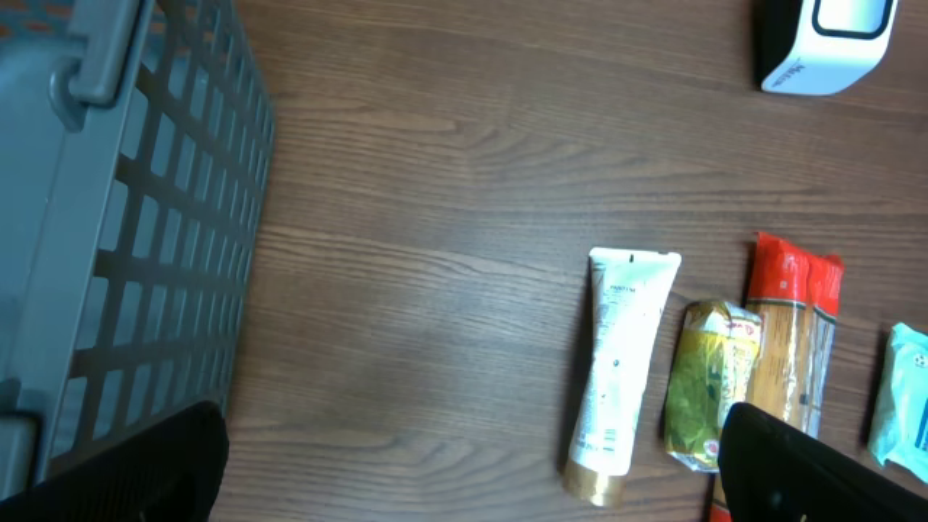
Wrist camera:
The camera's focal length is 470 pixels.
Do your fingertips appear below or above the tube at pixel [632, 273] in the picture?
Below.
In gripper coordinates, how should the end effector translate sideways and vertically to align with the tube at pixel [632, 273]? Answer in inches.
5.5 inches to the right, 4.4 inches down.
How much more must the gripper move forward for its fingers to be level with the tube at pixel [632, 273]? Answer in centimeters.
28.2 centimeters.
